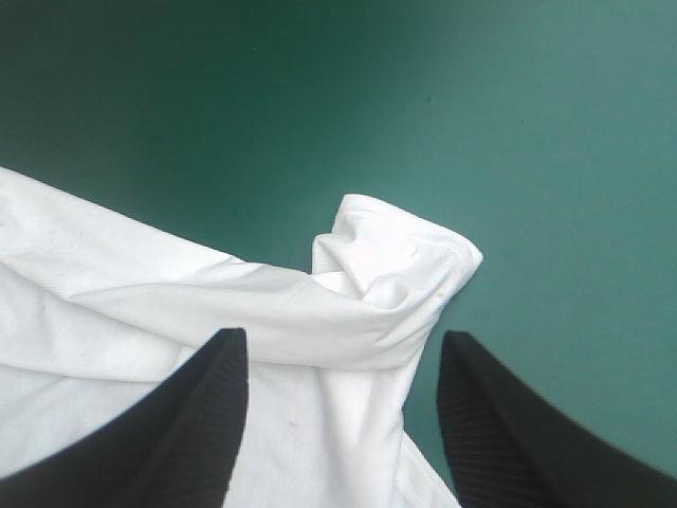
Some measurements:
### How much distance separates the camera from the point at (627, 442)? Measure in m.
0.318 m.

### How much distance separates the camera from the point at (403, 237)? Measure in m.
0.353 m.

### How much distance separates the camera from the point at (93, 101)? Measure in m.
0.433 m.

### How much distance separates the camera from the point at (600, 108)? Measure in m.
0.380 m.

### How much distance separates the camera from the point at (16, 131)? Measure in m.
0.433 m.

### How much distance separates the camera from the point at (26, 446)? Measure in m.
0.358 m.

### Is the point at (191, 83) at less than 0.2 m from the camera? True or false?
False.

